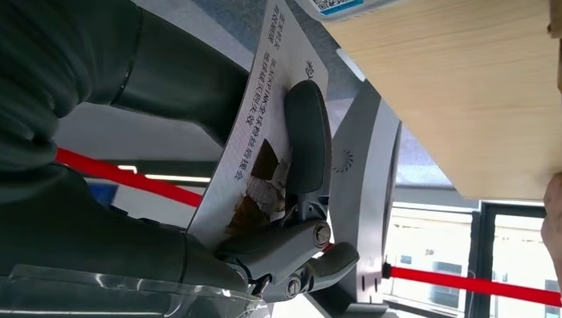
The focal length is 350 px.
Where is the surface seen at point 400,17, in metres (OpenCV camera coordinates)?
(0.068, -0.080, 0.193)

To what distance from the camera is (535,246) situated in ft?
9.341

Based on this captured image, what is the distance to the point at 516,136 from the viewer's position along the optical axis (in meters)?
0.300

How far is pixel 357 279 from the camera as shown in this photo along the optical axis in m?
1.113

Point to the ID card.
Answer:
[265,121]

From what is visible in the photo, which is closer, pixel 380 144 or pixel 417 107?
pixel 417 107

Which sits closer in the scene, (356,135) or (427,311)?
(356,135)

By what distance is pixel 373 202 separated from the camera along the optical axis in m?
1.265

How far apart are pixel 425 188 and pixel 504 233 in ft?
2.558

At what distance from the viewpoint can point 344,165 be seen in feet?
4.167

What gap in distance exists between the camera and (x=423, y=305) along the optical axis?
3.124 metres

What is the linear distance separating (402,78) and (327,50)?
130.1 cm

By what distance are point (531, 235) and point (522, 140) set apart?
3.320m

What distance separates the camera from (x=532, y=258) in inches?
111.41

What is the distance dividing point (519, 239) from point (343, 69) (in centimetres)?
251.0

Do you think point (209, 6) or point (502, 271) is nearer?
point (209, 6)

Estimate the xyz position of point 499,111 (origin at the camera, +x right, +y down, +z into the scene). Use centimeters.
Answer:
(17.3, -3.8, 26.5)

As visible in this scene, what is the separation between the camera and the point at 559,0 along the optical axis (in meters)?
0.060
